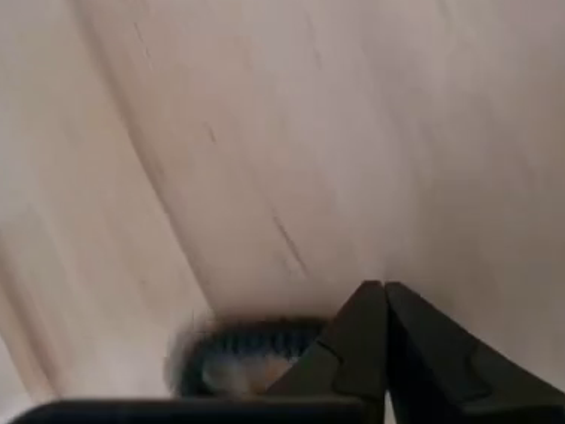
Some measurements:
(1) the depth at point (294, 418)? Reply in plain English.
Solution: Maybe 0.035 metres.
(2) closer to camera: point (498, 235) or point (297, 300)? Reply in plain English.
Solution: I'd say point (498, 235).
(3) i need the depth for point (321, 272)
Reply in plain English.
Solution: 0.112 metres from the camera.
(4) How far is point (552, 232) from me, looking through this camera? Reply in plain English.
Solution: 0.087 metres or so.
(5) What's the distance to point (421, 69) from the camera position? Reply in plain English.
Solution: It's roughly 0.094 metres from the lens.
